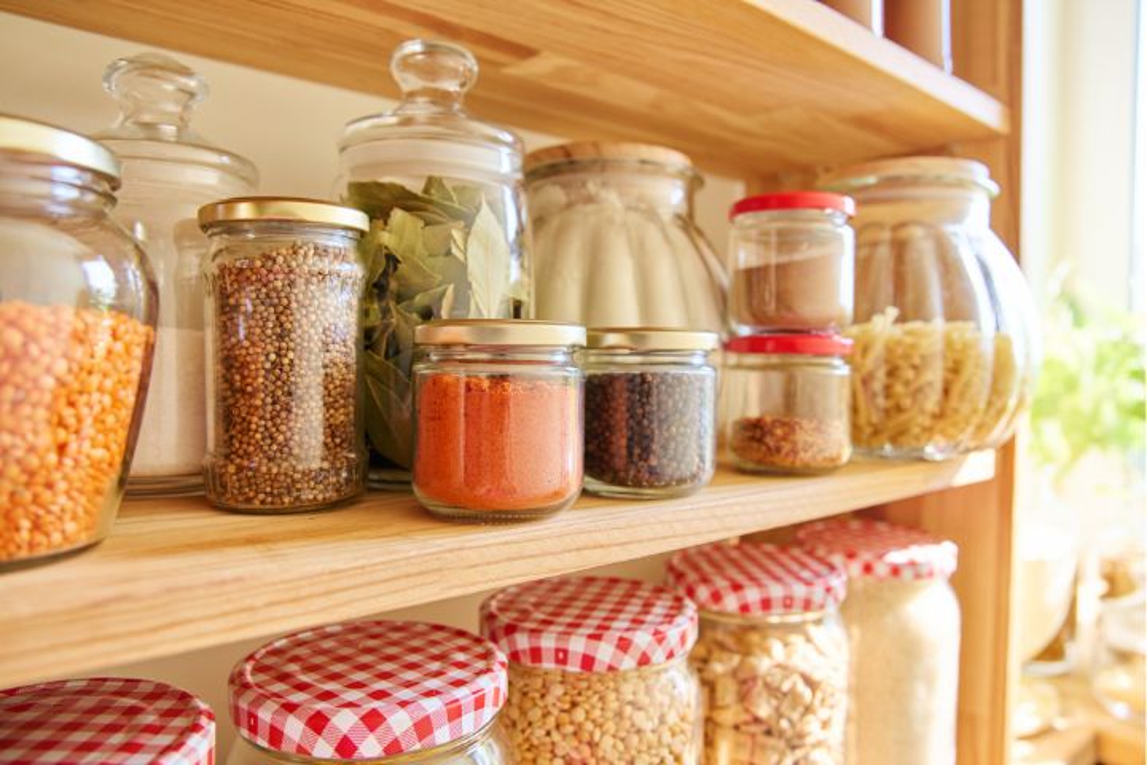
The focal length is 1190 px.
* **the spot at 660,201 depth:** 72.6 centimetres
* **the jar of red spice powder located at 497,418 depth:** 51.6 centimetres
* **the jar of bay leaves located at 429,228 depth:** 58.8 centimetres
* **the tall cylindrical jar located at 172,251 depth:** 56.4 centimetres
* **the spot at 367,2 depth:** 60.4 centimetres
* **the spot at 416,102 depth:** 62.7 centimetres
